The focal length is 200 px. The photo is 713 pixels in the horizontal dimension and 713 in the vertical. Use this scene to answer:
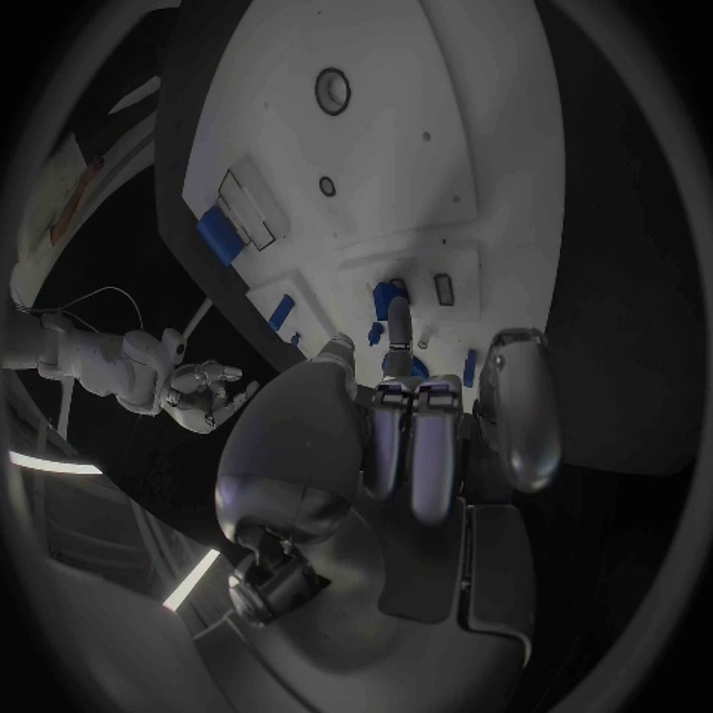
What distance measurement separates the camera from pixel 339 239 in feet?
0.467

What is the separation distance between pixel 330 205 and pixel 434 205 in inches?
2.73

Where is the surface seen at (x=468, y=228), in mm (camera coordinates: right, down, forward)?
(59, -56, 92)

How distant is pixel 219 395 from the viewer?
1.051ft

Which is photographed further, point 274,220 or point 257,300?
point 257,300

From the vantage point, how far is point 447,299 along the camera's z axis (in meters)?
0.132

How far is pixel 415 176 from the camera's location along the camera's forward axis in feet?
0.281

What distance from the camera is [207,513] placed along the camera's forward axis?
2.498 ft

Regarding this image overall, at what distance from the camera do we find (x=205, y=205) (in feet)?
0.579

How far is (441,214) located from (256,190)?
5.45 inches

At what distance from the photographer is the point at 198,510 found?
738 mm

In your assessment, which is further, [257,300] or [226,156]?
[257,300]

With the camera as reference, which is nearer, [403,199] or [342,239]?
[403,199]

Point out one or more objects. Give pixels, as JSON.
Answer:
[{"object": "white task board", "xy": [446, 134]}]

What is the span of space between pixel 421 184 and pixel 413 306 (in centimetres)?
7.9

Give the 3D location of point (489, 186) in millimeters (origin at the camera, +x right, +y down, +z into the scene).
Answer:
(61, -64, 71)

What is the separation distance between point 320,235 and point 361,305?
0.211 feet

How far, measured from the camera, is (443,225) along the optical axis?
0.323ft
